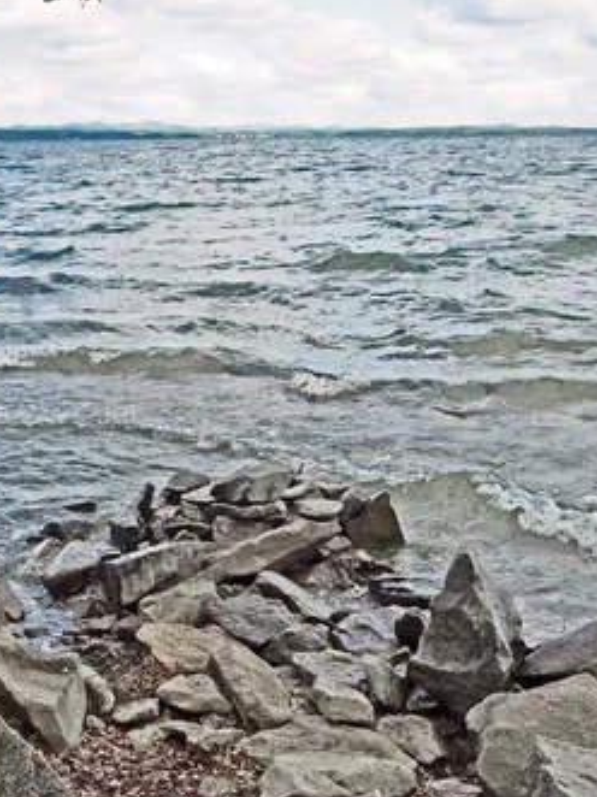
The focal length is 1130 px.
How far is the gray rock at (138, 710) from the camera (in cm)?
700.4
